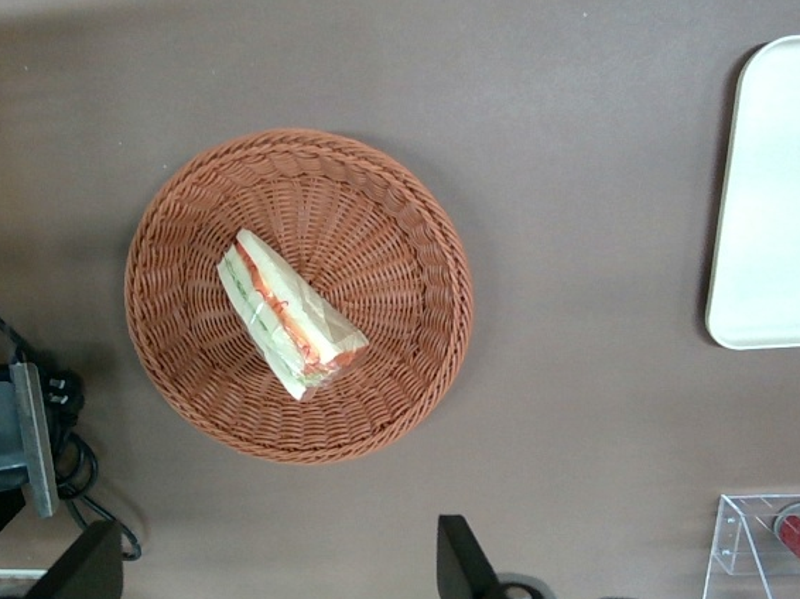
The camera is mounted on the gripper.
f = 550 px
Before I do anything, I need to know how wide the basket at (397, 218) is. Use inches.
Around 11.4 in.

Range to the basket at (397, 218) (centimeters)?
Around 47.0 cm.

